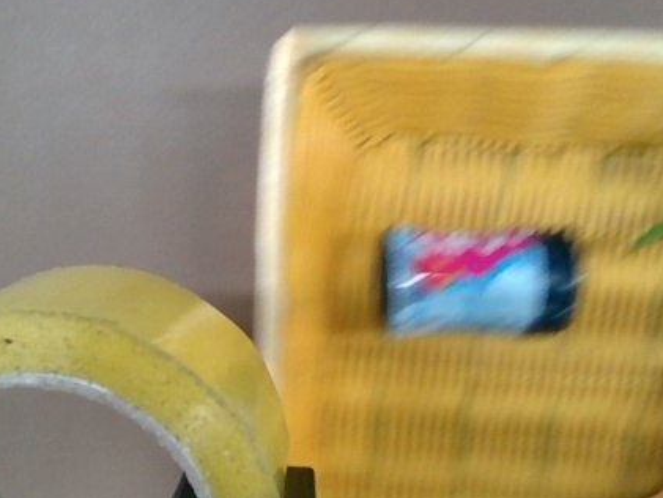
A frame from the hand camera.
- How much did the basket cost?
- Can't tell from a photo.
- I'd like the distance from the camera to pixel column 336, row 234. I need it in centimeters.
- approx. 29.1cm
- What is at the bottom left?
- Tape
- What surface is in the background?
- A plain greyish-brown surface.
- Depth to the tape located at column 38, row 424, please. I need it in centimeters.
- approx. 30.5cm
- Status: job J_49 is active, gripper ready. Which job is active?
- The active job is J_49.
- how far is pixel column 336, row 234 from the tape located at column 38, row 424 in real life
I need it in centimeters.
- approx. 18.5cm
